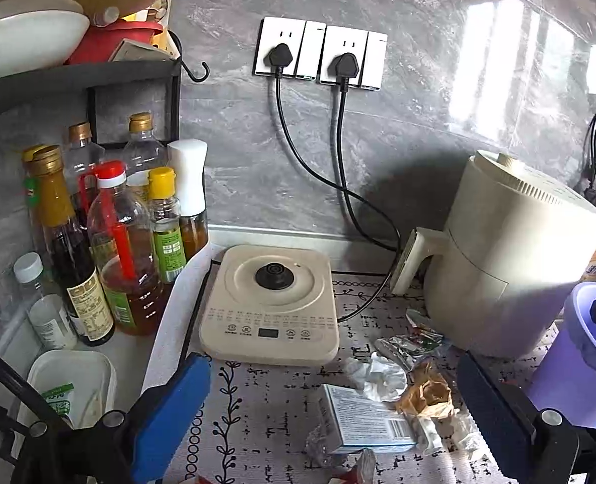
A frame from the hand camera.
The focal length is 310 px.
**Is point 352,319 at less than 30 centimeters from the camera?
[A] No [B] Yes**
A

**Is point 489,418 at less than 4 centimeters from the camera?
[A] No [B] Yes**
A

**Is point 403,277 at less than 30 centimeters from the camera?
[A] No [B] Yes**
A

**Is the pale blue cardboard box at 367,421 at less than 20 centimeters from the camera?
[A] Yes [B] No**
B

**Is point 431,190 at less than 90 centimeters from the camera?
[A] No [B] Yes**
B

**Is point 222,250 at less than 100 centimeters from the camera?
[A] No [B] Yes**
B

